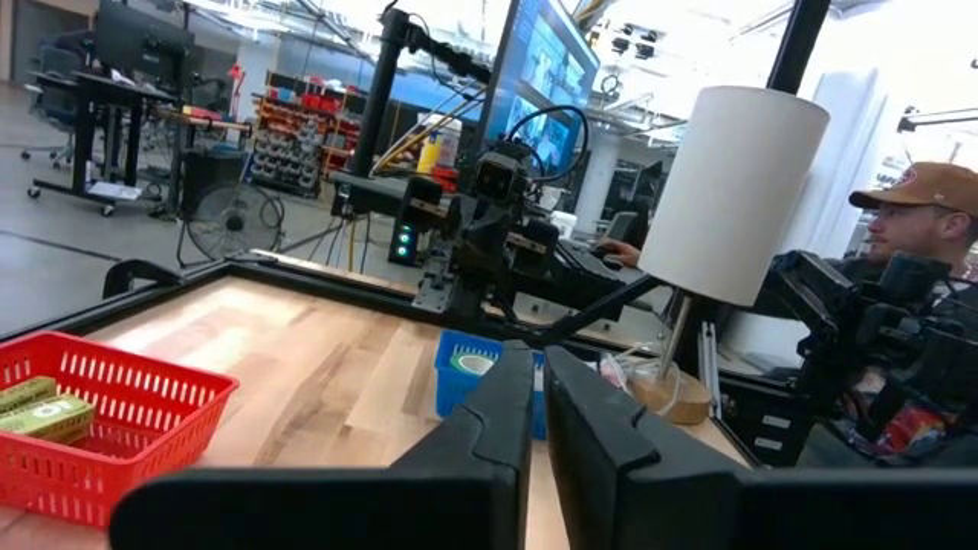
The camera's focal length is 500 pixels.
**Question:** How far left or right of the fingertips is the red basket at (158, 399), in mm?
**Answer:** 261 mm left

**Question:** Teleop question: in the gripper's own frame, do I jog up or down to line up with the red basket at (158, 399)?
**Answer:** down

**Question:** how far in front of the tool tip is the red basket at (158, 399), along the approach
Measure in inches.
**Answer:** 8.5 in

